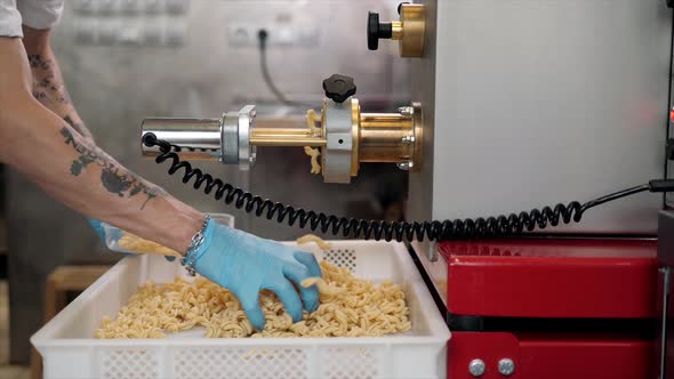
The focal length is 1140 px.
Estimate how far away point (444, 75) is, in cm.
121.4
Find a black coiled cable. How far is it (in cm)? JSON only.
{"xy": [380, 225], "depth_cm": 129.4}
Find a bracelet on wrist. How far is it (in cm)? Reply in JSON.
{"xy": [194, 248], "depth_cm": 122.6}
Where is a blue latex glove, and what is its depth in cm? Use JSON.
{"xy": [257, 271], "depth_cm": 121.2}
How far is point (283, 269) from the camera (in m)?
1.223
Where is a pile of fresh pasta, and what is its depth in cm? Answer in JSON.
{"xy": [232, 321], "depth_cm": 120.7}
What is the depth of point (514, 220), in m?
1.215
